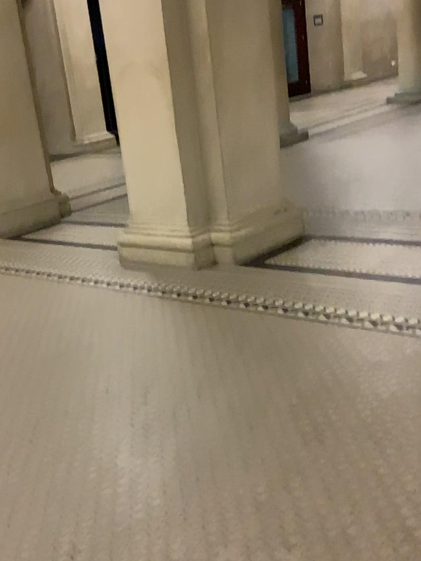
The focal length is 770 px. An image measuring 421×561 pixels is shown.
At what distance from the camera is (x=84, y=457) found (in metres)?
2.78

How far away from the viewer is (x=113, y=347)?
381 centimetres

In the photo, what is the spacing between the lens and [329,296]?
4.19 m

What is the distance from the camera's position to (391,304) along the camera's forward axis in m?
3.96

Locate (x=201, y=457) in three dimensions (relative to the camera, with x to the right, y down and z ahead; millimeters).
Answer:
(-32, 616, 2695)

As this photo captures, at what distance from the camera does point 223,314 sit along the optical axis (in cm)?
415

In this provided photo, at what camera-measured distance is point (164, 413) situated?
306 centimetres

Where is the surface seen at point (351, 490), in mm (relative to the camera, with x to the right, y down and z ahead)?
(431, 645, 2409)

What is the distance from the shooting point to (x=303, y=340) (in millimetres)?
3665

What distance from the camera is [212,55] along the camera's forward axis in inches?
192

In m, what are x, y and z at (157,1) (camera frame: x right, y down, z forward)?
(-0.33, -1.72, 4.75)

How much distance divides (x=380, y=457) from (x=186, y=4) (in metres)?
3.26

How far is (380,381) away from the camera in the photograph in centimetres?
313
